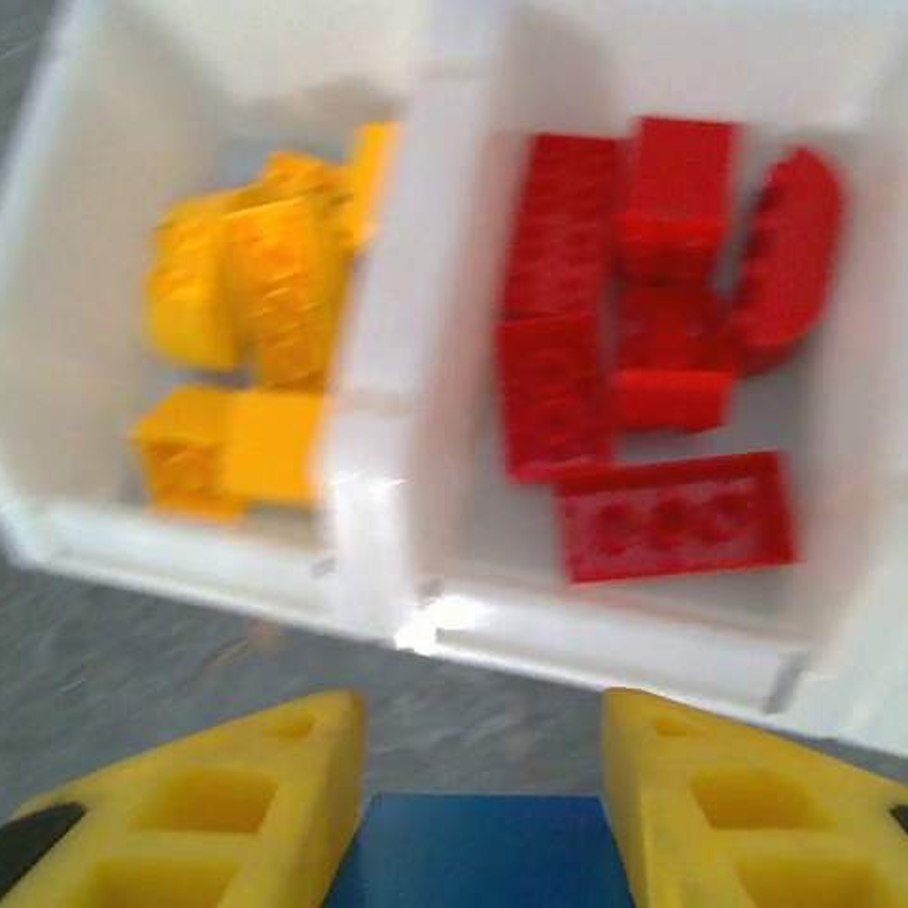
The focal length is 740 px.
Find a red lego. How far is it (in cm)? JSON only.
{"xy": [708, 515], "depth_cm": 20.7}
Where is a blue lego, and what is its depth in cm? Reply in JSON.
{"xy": [426, 850], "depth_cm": 8.0}
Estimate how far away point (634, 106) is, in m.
0.22
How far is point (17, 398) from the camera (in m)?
0.21
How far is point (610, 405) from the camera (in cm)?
21.3
